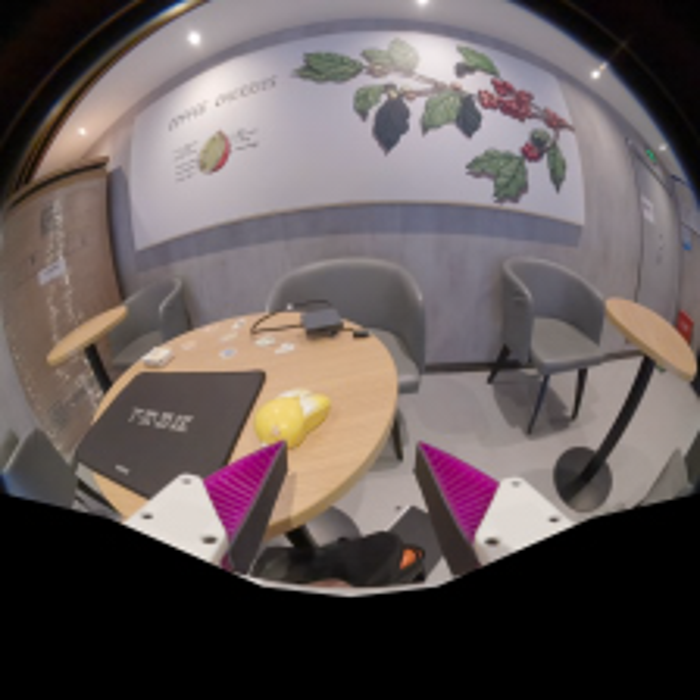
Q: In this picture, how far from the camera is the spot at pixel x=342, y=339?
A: About 0.499 meters from the camera.
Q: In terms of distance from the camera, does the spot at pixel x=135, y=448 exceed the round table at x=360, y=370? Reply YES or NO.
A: NO
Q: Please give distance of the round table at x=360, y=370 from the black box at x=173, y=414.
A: Just about 0.288 meters.
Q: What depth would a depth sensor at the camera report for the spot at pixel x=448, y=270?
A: About 1.374 meters.
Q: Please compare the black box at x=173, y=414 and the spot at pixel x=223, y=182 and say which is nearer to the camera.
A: The black box at x=173, y=414, by the look of it.
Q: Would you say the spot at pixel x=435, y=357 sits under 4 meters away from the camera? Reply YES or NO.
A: YES
